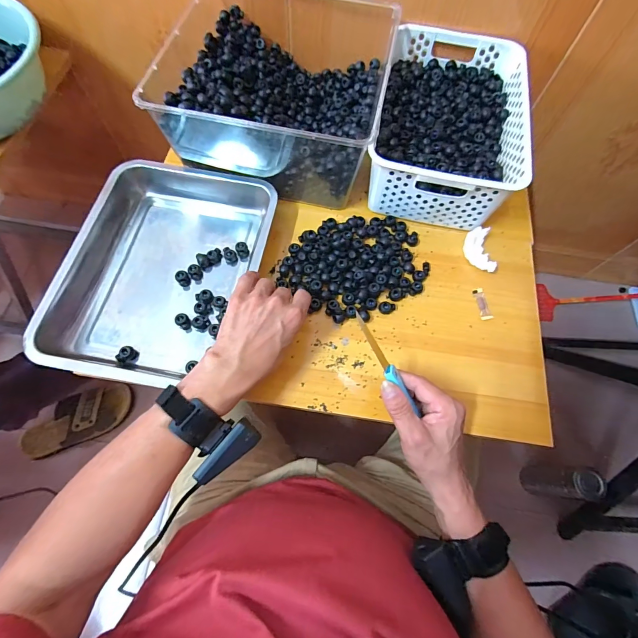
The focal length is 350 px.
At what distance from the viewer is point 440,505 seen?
0.36 m

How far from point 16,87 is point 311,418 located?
88.5cm

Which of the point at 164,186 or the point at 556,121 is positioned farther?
the point at 556,121

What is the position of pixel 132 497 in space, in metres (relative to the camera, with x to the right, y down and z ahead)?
(-0.158, 0.151, 0.296)

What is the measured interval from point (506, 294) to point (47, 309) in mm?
602

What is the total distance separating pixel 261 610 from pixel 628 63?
887 millimetres

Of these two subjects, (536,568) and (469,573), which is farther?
(536,568)

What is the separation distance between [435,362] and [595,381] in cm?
76.6

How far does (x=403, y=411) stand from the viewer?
1.168 feet

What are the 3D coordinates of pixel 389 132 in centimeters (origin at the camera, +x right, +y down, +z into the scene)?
(10.3, -27.3, 51.0)

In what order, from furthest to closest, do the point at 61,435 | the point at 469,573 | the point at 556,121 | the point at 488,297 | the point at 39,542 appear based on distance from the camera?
the point at 61,435 > the point at 556,121 > the point at 488,297 > the point at 469,573 > the point at 39,542

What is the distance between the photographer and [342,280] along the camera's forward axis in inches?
19.22

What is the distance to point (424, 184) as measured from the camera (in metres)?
0.46

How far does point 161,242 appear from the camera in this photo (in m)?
0.52

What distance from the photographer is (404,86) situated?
56.0 cm

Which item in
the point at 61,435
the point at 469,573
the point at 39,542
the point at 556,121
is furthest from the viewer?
the point at 61,435

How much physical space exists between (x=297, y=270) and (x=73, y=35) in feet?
2.31

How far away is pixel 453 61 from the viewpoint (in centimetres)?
57.6

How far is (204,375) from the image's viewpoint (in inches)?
13.57

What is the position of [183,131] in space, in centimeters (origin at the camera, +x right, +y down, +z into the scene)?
(-18.2, -25.2, 46.8)

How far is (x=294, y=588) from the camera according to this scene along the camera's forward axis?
266 mm

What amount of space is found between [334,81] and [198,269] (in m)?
0.41

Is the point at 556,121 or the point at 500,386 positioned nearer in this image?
the point at 500,386
